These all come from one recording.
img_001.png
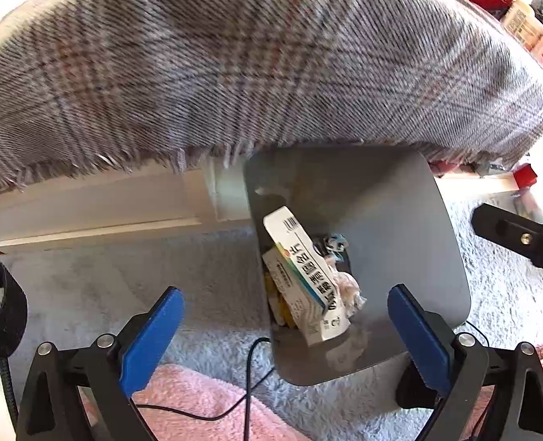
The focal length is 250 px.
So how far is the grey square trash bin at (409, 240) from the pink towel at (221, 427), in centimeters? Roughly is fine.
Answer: About 29 cm.
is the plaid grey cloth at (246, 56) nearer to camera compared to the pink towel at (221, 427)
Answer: Yes.
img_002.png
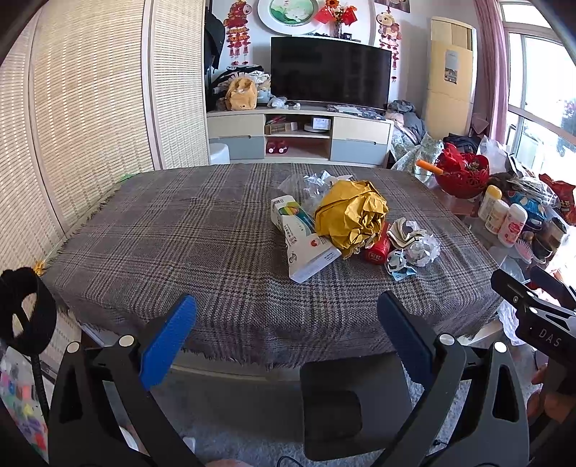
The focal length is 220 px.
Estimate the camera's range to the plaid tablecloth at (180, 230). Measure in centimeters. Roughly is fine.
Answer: About 38 cm.
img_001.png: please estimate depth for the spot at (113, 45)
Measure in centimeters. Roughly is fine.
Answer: About 8 cm.
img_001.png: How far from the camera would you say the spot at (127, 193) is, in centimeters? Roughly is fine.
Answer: About 30 cm.
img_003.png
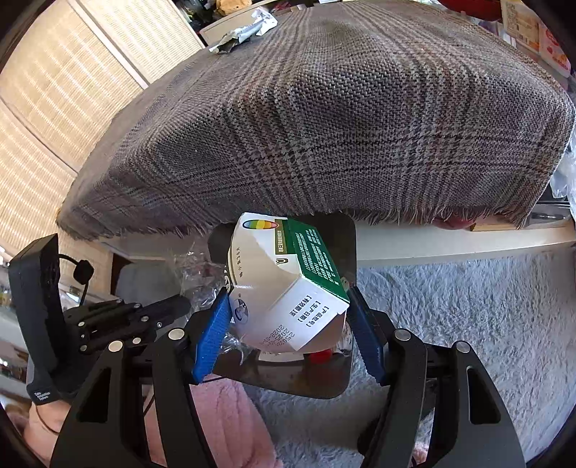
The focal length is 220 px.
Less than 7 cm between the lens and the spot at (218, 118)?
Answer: No.
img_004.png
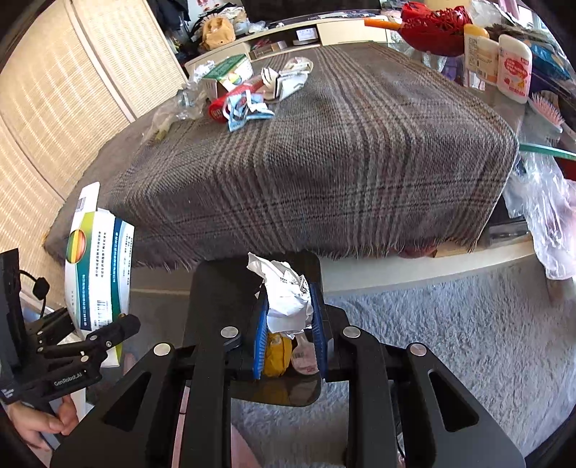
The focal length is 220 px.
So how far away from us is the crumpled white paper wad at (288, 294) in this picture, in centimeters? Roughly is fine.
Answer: About 11 cm.
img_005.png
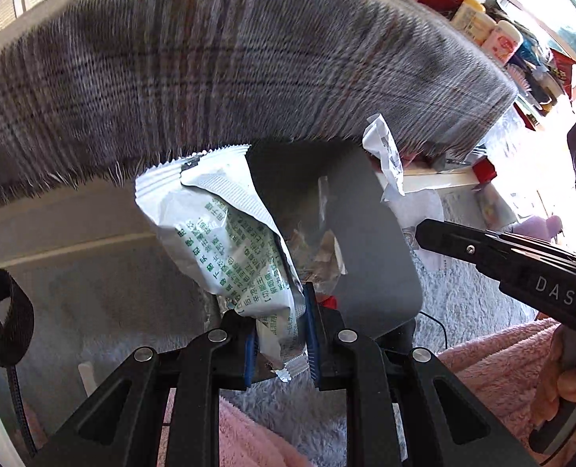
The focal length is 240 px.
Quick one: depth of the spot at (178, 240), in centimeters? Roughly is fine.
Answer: About 7 cm.
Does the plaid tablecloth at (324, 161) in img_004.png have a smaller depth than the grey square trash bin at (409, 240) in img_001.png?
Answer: Yes.
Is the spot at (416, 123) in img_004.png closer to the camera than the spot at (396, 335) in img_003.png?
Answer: No.
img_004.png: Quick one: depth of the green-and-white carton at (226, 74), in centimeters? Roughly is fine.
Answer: About 22 cm.
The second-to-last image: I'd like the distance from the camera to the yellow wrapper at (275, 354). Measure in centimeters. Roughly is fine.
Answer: About 37 cm.
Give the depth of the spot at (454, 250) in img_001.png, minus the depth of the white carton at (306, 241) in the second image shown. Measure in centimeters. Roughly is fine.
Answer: -8 cm.
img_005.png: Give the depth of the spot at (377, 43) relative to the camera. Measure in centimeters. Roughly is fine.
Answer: About 12 cm.
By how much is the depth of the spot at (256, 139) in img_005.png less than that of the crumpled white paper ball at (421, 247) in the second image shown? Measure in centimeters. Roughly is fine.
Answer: 11 cm.
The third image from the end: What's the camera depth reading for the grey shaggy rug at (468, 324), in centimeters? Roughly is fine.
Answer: About 29 cm.
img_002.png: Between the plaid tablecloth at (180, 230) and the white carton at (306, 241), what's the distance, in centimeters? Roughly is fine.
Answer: About 25 cm.
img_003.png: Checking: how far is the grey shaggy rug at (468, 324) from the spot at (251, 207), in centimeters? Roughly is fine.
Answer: About 44 cm.
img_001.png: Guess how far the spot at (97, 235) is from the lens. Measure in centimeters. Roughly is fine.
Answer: About 35 cm.
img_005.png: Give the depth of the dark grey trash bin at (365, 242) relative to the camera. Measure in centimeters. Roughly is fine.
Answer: About 22 cm.
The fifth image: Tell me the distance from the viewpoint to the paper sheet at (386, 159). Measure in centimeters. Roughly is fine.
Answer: About 15 cm.
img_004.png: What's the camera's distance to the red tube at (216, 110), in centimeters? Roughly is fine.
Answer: About 21 cm.
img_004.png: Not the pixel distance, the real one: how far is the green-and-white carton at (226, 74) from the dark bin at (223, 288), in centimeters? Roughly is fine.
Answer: About 29 cm.
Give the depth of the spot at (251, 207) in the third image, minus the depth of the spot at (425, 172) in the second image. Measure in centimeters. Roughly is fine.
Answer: -116 cm.
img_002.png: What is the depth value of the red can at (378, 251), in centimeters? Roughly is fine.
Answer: About 31 cm.
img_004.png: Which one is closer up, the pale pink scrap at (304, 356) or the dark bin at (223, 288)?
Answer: The dark bin.
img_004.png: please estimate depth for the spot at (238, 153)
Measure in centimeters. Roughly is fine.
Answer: About 17 cm.
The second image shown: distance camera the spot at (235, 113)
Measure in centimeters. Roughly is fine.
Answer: About 141 cm.
